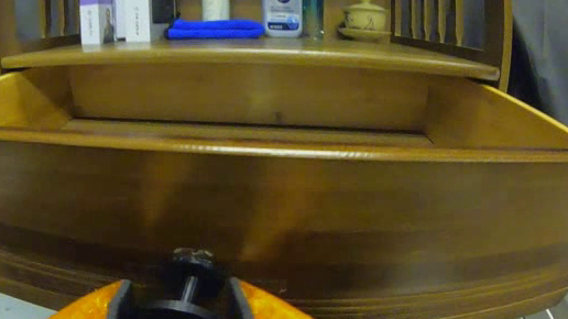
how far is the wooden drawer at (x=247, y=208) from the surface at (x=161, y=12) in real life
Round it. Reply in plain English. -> About 18 inches, straight-line.
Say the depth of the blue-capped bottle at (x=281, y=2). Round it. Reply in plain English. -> The depth is 20 inches.
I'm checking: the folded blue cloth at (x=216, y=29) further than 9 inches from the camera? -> Yes.
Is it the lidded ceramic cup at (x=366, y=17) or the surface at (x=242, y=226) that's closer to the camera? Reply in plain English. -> The nearer one is the surface at (x=242, y=226).
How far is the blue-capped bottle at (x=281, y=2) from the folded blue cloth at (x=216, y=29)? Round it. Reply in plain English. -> My estimate is 5 inches.
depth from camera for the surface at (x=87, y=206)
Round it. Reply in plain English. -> 5 inches from the camera.
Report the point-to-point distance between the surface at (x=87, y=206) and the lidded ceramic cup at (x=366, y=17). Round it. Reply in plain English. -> About 21 inches.
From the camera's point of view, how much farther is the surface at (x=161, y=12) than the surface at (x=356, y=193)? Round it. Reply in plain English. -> 13 inches farther.
